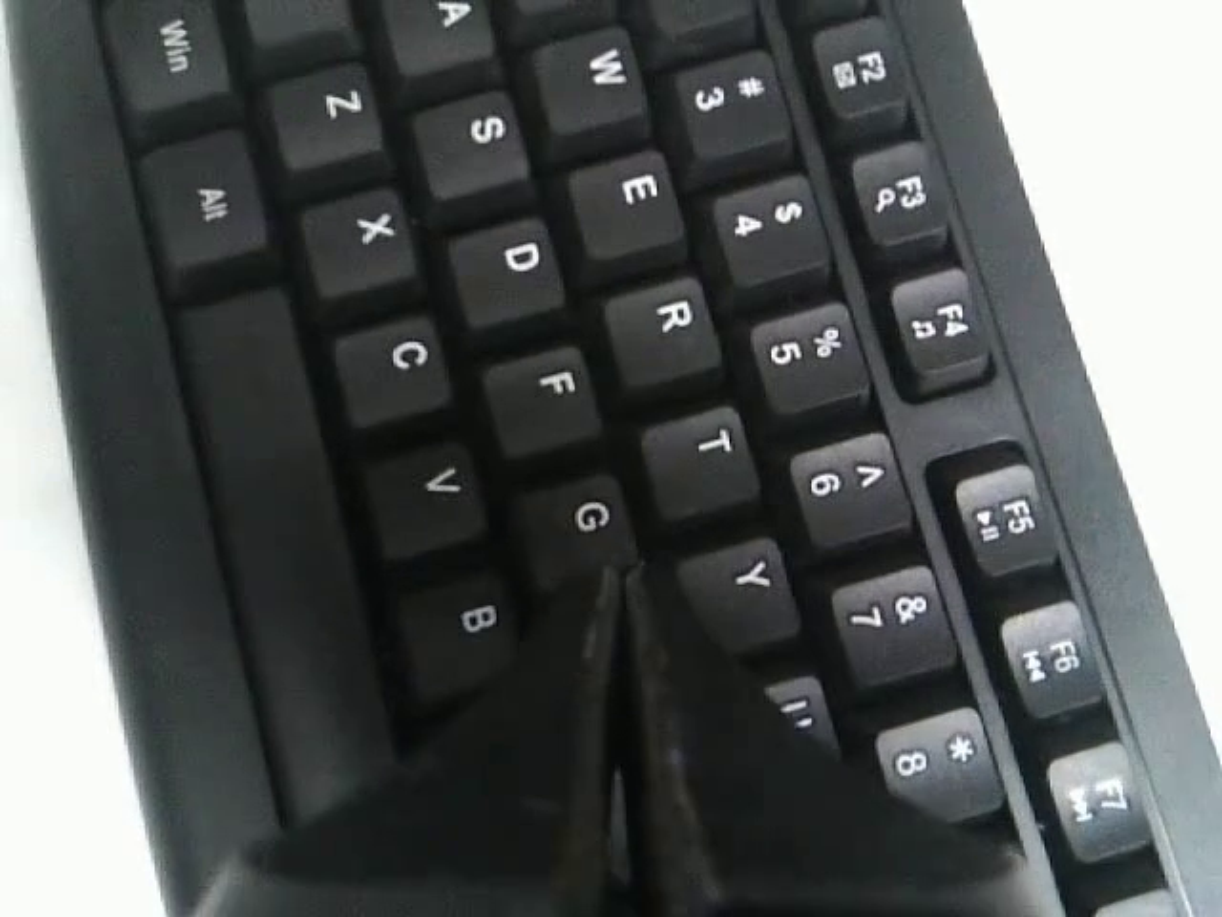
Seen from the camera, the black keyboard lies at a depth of 5 inches.
